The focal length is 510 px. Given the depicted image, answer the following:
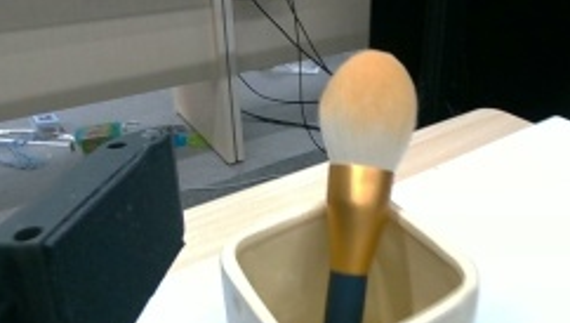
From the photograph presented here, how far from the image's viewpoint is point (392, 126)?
0.218 m

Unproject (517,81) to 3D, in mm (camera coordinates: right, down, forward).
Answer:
(576, -197, 1192)

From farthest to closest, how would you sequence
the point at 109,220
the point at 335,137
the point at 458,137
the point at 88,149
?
1. the point at 88,149
2. the point at 458,137
3. the point at 335,137
4. the point at 109,220

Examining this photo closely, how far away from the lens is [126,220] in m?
0.082

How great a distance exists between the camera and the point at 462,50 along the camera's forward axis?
132.3 cm

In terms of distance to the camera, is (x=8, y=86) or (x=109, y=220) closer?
(x=109, y=220)

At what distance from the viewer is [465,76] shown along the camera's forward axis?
134.3cm

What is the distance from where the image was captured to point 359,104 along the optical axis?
0.717 feet

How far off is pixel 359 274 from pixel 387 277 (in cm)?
3.1

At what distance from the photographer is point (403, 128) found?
0.724 feet

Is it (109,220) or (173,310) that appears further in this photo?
(173,310)

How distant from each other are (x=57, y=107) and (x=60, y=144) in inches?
21.94

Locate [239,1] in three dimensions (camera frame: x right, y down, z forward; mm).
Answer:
(-139, -498, 1588)

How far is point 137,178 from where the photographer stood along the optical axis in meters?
0.085

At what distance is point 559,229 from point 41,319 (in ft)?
1.293

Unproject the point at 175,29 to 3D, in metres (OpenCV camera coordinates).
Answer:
(-0.324, -0.399, 1.573)

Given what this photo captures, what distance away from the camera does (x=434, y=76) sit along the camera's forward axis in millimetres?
1383

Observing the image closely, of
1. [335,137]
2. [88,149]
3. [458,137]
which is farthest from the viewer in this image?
[88,149]

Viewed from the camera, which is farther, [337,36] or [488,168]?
[337,36]

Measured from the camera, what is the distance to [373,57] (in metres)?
0.230

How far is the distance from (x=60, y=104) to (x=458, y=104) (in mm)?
1126

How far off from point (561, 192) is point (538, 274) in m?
0.119

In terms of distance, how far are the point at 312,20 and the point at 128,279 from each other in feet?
5.657
